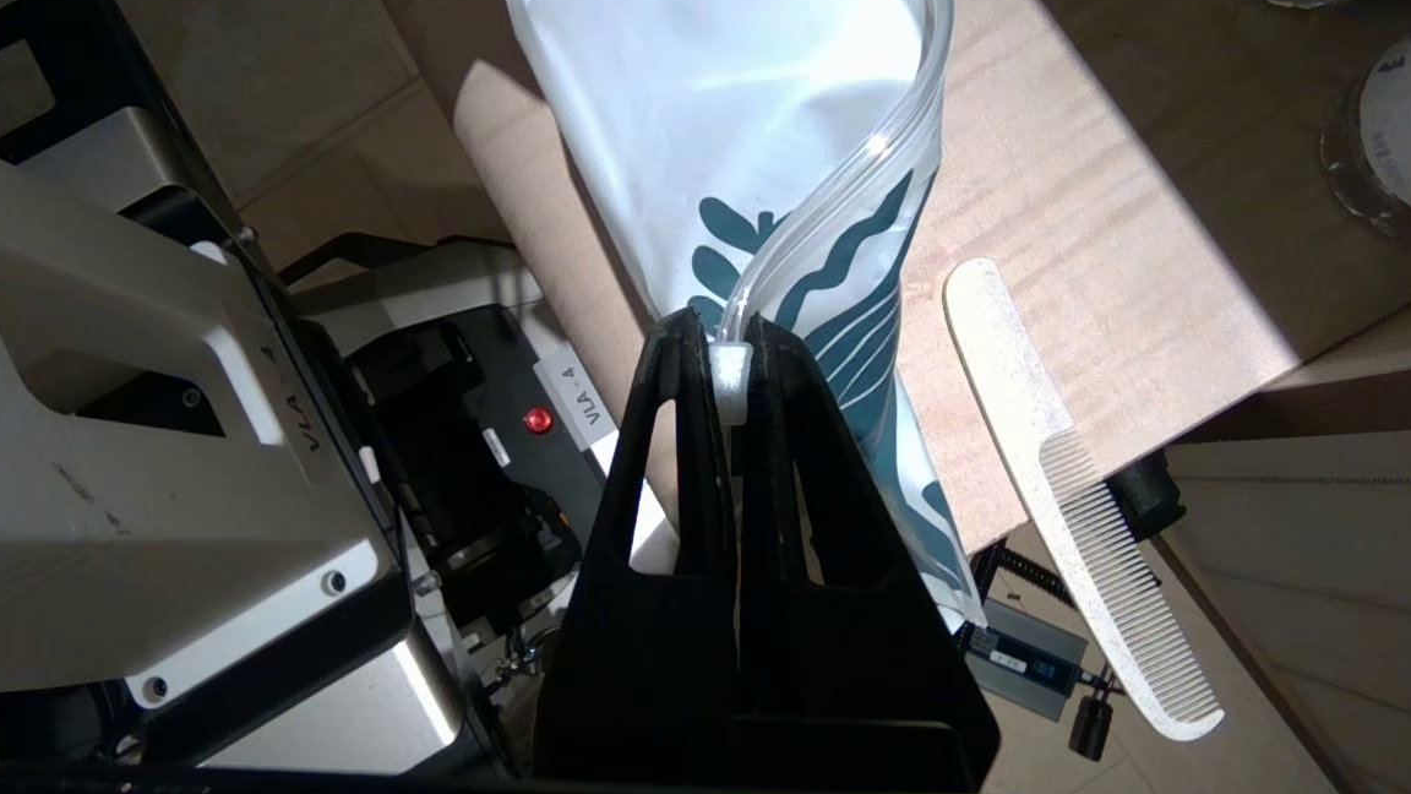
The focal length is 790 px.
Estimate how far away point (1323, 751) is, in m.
0.891
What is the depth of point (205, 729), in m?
0.362
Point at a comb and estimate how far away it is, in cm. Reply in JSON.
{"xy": [1063, 494], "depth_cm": 25.8}
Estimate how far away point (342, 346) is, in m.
0.834
